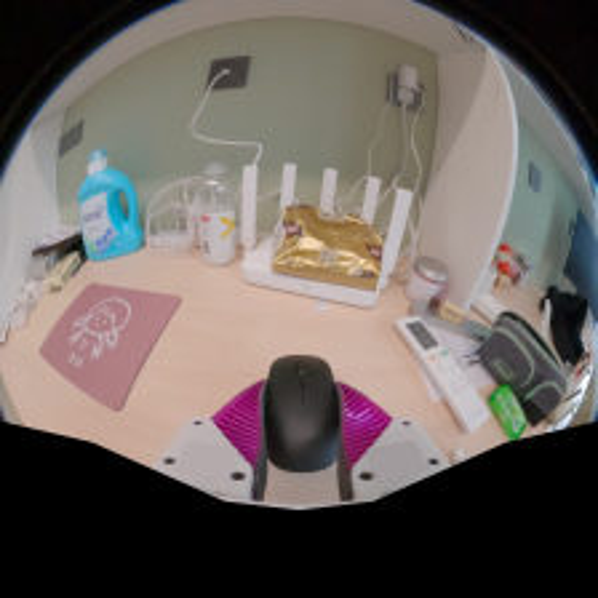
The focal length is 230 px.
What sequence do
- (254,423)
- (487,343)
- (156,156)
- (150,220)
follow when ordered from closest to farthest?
1. (254,423)
2. (487,343)
3. (156,156)
4. (150,220)

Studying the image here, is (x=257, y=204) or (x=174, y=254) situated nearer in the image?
(x=174, y=254)

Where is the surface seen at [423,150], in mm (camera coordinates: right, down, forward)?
(274, -327, 384)

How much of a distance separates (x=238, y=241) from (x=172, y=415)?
14.45 inches

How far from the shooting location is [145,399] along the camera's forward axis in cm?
19.5

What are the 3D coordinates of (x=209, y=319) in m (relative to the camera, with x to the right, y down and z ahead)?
(-0.124, 0.029, 0.307)

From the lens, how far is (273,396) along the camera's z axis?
0.417 feet

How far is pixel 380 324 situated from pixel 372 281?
2.55 inches

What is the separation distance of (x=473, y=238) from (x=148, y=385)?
1.659ft

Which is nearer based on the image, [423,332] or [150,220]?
[423,332]

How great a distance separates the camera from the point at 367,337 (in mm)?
306

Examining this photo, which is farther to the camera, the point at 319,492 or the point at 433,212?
the point at 433,212

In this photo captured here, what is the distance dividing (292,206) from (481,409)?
1.256 feet

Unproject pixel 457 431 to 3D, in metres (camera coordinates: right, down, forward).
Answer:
(0.185, 0.155, 0.188)

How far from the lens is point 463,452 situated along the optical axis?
0.500ft

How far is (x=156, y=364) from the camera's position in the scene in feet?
0.767

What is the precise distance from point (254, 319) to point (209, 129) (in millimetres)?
412

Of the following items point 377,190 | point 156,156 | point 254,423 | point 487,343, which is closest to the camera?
point 254,423

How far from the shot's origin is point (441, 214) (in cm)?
38.5

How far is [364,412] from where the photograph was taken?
10.9cm

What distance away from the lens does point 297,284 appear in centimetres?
34.9

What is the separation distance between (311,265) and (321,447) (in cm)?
25.3

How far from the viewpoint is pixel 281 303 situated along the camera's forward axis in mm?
349
